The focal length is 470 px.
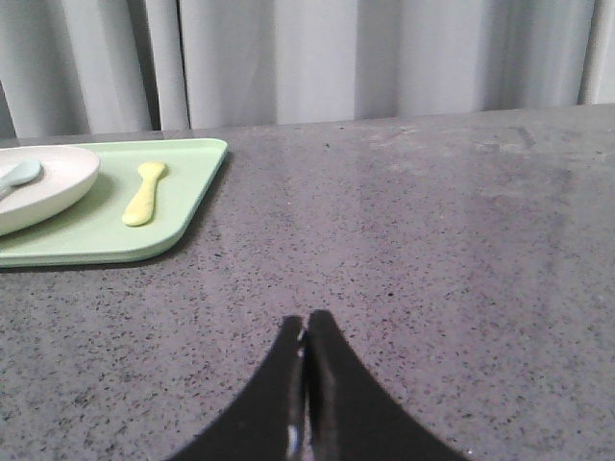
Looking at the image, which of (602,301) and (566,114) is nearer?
(602,301)

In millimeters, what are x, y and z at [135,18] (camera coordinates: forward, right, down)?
(627, -223, -264)

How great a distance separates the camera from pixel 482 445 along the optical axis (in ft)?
0.606

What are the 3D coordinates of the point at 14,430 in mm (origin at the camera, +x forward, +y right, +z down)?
(205, -125, 91)

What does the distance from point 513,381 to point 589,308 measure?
7.7cm

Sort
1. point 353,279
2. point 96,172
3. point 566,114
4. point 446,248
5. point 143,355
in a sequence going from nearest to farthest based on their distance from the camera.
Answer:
1. point 143,355
2. point 353,279
3. point 446,248
4. point 96,172
5. point 566,114

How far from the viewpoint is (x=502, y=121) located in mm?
592

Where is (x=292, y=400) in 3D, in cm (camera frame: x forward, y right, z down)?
(7.7, -0.2, 2.9)

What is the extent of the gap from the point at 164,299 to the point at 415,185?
0.241 metres

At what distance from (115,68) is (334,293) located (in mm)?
505

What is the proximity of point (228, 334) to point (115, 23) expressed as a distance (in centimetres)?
51.8

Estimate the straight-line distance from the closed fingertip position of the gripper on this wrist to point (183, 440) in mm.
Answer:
112

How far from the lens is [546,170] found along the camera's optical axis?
0.436 m

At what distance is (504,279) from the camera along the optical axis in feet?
0.929

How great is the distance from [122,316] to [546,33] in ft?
1.997

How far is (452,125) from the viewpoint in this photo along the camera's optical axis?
0.593m

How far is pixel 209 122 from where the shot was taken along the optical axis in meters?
0.664

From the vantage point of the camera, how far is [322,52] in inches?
24.59

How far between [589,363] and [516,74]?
0.526 m

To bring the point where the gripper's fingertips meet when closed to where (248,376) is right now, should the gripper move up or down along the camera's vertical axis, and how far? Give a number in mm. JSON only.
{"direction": "down", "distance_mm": 43}

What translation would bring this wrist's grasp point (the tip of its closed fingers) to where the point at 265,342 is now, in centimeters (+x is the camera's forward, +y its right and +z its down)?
(12.9, -2.3, 3.2)

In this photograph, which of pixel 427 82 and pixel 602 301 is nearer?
pixel 602 301

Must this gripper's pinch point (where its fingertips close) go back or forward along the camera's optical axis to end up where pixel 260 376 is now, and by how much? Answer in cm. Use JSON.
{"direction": "back", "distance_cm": 3.2}

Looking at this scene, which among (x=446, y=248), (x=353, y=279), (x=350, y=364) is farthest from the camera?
(x=446, y=248)

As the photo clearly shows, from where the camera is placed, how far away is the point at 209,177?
0.437 meters

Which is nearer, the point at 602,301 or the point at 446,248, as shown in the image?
the point at 602,301

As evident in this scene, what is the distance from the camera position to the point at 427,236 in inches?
13.27
